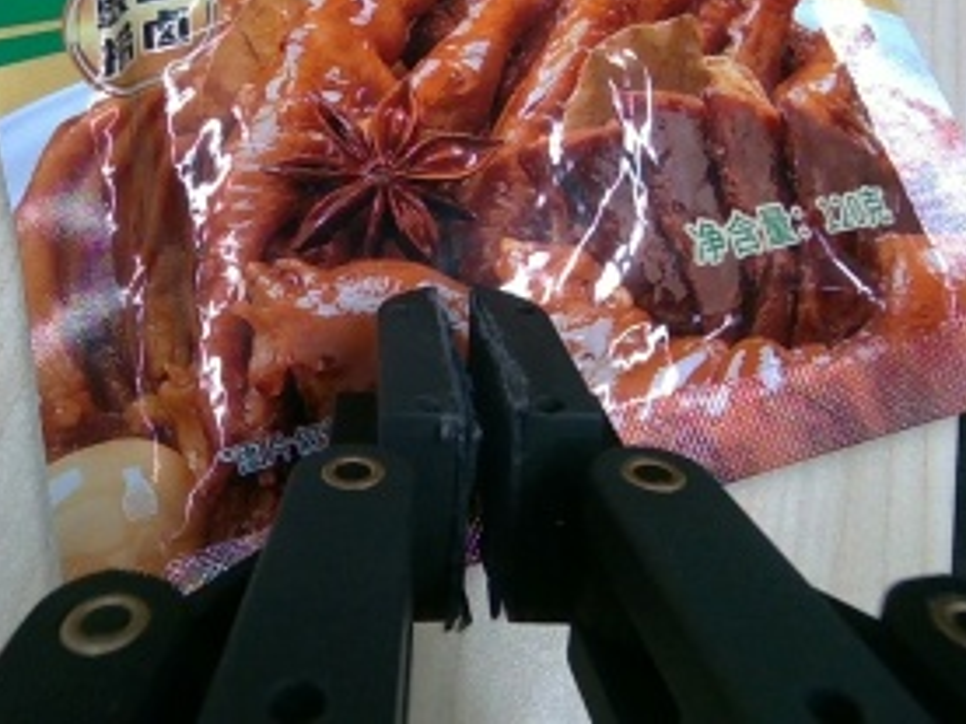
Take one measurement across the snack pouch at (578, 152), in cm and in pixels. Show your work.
Physical span ≈ 16.0 cm
Edges: (20, 244), (939, 94)
Span in the image = √((939 - 20)² + (244 - 94)²) = 931 px
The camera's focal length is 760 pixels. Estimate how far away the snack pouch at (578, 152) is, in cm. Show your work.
Distance from the camera = focal length · physical span / span in the image = 760 · 16.0 / 931 = 13.1 cm
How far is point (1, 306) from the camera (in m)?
0.115
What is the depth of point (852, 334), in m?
0.122
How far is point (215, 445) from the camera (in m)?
0.105
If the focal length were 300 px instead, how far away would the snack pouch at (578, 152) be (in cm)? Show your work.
Distance from the camera = focal length · physical span / span in the image = 300 · 16.0 / 931 = 5.2 cm
